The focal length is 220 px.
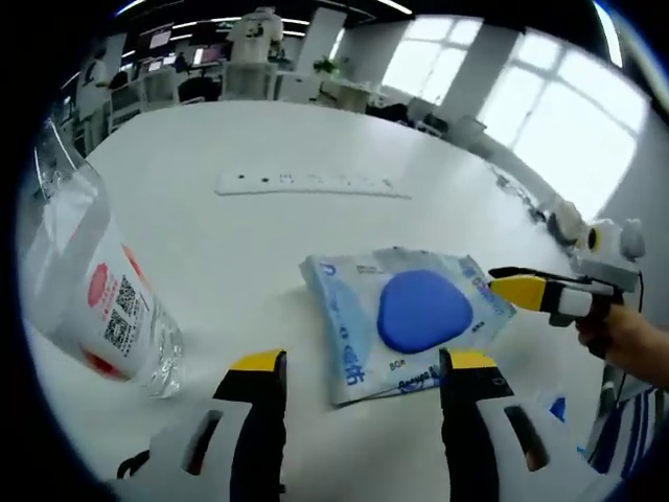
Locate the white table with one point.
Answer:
(262,241)

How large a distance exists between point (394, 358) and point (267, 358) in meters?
0.10

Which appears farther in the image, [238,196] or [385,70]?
[385,70]

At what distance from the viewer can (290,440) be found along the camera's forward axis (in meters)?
0.10

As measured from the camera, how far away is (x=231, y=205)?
213 millimetres

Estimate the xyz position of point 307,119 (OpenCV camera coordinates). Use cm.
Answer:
(-13.3, -37.1, 50.1)

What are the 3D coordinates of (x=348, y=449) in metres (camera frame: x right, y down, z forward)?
(-0.006, 0.124, 0.104)

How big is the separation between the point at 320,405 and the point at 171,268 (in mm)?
164

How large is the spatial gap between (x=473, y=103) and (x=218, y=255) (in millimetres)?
2993

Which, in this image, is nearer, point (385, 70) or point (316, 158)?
point (316, 158)

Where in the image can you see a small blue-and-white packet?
(554, 410)

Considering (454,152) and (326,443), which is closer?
(326,443)

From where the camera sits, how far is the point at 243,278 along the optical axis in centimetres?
16.5

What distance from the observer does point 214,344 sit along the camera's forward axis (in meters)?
0.12

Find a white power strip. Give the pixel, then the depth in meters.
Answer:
(312, 185), 0.284 meters

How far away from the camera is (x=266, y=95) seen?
1322 millimetres

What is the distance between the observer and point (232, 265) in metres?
0.17

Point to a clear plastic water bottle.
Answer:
(89, 288)

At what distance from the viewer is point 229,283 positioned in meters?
0.16

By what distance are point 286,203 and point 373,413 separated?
0.23 meters

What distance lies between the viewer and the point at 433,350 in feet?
0.56
